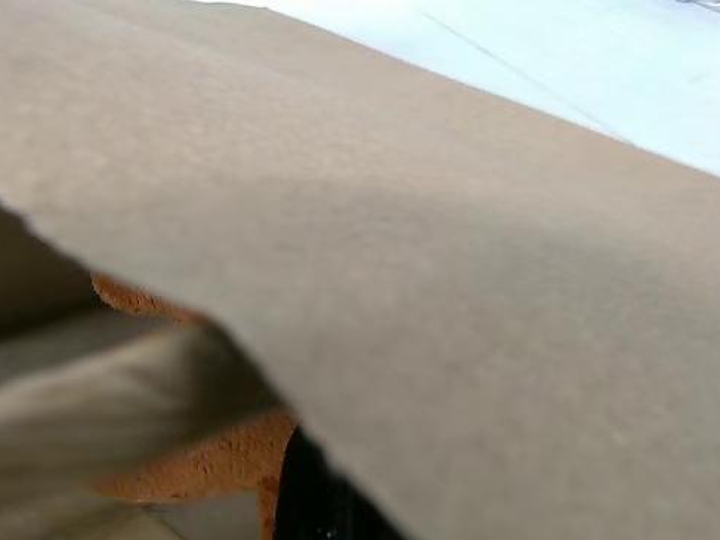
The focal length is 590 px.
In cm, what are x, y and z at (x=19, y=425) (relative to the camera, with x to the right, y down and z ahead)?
(-3.7, 1.7, 6.3)

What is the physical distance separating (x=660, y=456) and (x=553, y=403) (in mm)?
13

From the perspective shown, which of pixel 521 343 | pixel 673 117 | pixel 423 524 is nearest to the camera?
pixel 423 524

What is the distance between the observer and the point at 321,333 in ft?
0.23

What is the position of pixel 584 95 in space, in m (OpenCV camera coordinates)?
(0.123, -0.096, 0.315)

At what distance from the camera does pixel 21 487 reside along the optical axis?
6.6cm

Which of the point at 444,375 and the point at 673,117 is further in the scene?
the point at 673,117

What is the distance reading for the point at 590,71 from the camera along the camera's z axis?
32.9 centimetres

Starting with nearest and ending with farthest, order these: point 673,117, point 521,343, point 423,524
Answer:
point 423,524 → point 521,343 → point 673,117

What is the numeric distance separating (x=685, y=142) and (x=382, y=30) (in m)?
0.18

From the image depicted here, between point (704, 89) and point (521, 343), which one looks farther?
point (704, 89)

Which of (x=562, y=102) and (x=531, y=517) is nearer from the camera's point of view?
(x=531, y=517)

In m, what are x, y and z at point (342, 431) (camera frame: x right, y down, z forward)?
(-0.002, 0.017, 0.061)

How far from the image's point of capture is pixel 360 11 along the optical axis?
1.191 ft

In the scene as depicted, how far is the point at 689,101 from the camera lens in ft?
1.03

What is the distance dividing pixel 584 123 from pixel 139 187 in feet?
0.89

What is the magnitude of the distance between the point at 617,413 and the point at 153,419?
56mm

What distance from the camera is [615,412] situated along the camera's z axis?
0.234ft

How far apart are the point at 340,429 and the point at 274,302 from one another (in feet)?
0.06

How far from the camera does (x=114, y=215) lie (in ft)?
0.26

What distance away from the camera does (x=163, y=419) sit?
0.232 feet

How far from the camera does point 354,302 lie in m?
0.08

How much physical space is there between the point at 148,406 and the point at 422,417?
1.28 inches
